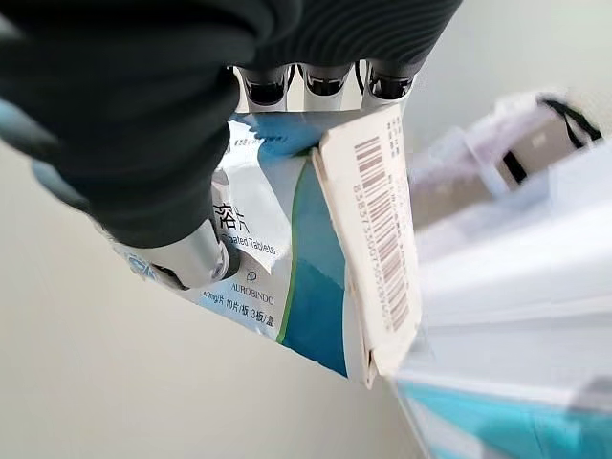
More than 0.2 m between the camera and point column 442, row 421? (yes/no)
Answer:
yes
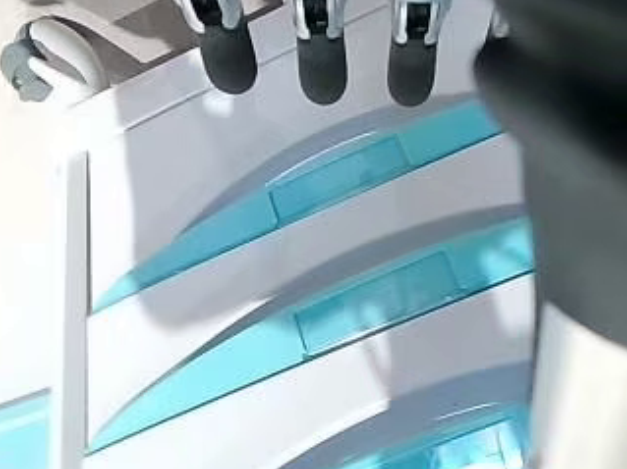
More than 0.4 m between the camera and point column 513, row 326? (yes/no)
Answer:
no
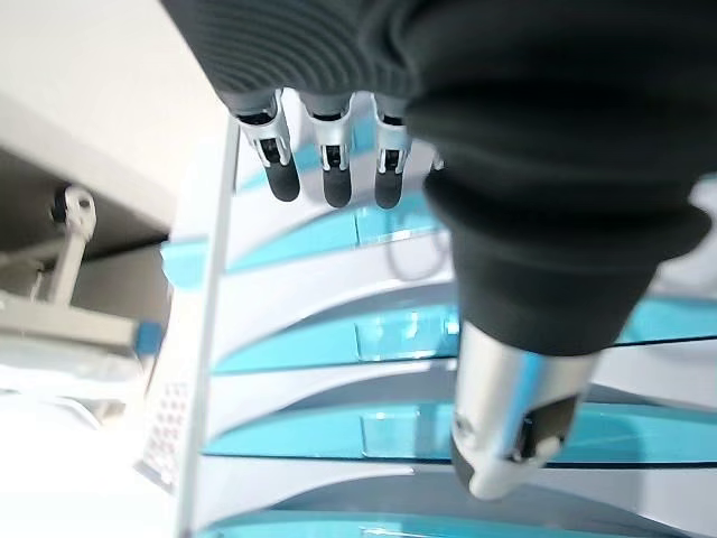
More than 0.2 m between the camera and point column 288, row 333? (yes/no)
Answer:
yes
